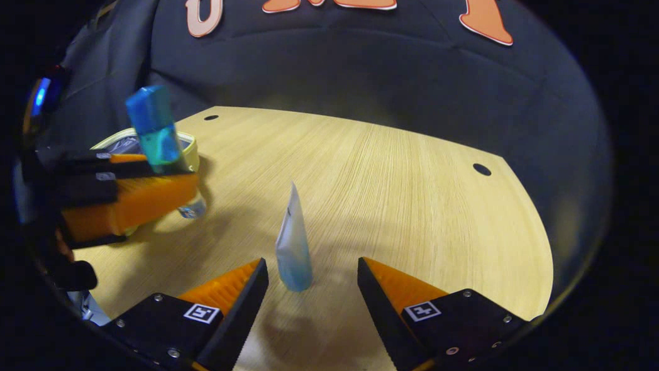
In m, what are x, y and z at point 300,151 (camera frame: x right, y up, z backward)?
(-0.060, 0.080, -0.422)

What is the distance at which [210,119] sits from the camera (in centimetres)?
58.5

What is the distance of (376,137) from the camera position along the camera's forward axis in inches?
19.30

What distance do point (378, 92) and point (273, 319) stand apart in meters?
0.57

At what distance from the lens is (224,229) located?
24.7 centimetres

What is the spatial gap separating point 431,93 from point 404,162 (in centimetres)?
23.6

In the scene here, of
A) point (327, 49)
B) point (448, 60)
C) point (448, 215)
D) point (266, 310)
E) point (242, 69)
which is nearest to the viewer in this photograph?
point (266, 310)

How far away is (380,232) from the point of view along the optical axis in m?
0.26

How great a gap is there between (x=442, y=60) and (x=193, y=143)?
575mm

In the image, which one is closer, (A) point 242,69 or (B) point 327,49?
(B) point 327,49

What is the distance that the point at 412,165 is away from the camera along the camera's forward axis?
1.311ft

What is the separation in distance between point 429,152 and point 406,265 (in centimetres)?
33.5

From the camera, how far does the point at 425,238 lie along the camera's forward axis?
0.831ft

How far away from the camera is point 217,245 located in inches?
8.84

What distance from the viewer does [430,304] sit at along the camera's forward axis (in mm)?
75

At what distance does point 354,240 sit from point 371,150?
255 millimetres

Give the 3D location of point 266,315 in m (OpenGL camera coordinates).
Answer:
(-0.060, -0.153, -0.162)

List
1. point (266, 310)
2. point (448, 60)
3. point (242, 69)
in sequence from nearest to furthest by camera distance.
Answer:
point (266, 310) → point (448, 60) → point (242, 69)

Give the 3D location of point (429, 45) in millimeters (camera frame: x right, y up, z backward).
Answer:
(251, 367, -324)

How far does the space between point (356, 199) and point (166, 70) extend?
1.06 m

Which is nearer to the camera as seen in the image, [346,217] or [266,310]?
[266,310]

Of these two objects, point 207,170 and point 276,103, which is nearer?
point 207,170

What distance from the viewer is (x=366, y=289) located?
0.434 ft
